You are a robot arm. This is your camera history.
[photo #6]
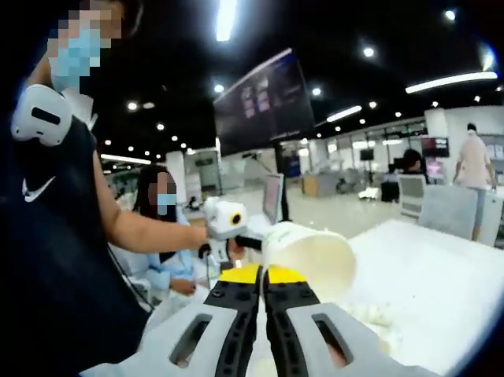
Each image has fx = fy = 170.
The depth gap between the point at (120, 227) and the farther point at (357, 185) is 4.90 m.
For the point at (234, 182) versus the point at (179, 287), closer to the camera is the point at (179, 287).
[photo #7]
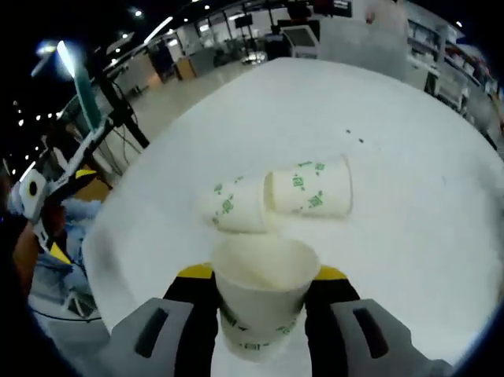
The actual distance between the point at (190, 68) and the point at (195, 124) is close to 4.81 m.
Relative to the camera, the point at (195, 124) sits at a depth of 0.40 m.
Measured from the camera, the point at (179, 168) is 0.31 m away.
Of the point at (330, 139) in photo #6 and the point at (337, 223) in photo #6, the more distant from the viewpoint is the point at (330, 139) in photo #6.
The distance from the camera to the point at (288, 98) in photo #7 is 0.38 m.
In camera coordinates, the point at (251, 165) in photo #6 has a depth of 6.73 m.
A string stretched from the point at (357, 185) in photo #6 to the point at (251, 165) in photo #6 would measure 4.14 m.
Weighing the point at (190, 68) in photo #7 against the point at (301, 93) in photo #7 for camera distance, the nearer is the point at (301, 93) in photo #7.
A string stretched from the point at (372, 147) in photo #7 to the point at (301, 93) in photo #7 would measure 0.26 m.
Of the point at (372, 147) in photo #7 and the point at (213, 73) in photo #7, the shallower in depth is the point at (372, 147) in photo #7.
